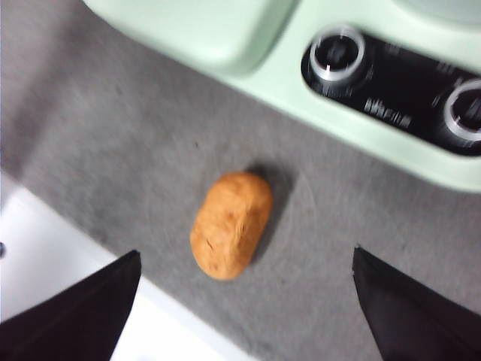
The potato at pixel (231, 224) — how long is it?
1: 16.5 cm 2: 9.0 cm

2

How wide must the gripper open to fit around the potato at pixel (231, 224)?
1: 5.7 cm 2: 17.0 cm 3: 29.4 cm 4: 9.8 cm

1

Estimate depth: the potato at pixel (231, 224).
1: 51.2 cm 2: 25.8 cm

2

